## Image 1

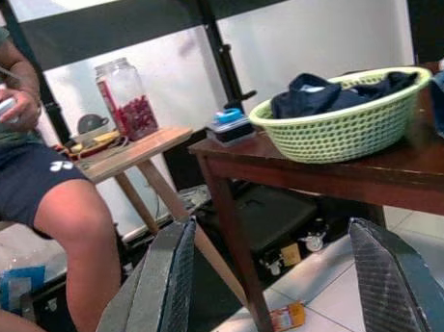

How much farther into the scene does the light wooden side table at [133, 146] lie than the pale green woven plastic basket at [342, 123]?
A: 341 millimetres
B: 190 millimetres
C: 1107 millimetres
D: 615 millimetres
D
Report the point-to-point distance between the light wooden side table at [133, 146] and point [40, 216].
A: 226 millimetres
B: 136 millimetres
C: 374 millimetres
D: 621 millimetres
C
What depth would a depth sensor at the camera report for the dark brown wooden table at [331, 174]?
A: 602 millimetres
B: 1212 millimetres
A
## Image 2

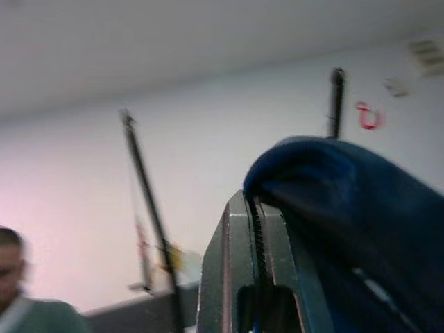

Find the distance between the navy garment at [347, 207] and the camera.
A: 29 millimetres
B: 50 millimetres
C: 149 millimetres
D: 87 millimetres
D
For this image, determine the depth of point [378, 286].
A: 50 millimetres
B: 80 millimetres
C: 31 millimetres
B
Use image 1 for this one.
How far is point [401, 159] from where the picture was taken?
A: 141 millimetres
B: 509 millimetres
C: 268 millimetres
B
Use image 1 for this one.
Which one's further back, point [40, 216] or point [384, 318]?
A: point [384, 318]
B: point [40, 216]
B
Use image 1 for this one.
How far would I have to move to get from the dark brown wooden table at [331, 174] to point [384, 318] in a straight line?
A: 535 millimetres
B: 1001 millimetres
A
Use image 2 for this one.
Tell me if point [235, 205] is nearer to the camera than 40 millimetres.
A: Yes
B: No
B
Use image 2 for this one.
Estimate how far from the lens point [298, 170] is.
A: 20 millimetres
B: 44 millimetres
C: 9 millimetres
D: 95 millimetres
D
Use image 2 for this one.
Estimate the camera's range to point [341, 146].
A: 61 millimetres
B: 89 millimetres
B
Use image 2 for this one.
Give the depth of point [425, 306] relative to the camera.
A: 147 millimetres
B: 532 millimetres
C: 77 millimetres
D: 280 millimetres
C
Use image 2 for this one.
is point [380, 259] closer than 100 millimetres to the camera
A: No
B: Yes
B
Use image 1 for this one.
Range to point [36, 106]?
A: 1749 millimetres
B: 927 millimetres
B
